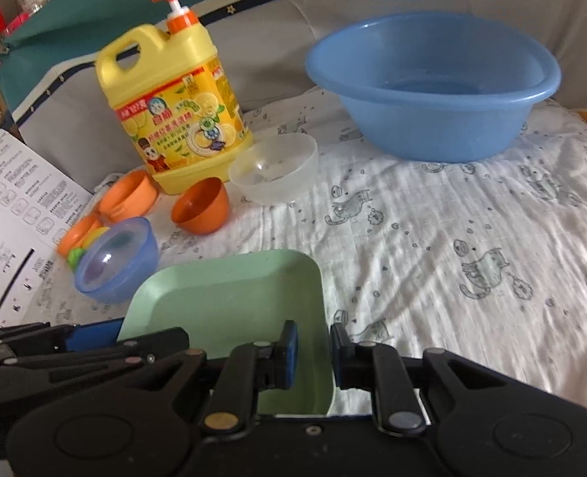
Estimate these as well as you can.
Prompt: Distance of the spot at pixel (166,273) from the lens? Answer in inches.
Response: Approximately 8.1 in

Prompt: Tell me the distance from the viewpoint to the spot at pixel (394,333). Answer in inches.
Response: Approximately 7.3 in

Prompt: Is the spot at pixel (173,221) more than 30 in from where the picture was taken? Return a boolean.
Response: False

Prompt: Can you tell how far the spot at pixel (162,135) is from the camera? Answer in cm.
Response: Approximately 34.0 cm

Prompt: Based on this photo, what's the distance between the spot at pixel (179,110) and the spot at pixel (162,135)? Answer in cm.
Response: Approximately 4.2 cm

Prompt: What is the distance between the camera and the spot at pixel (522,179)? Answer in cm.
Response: Approximately 23.0 cm

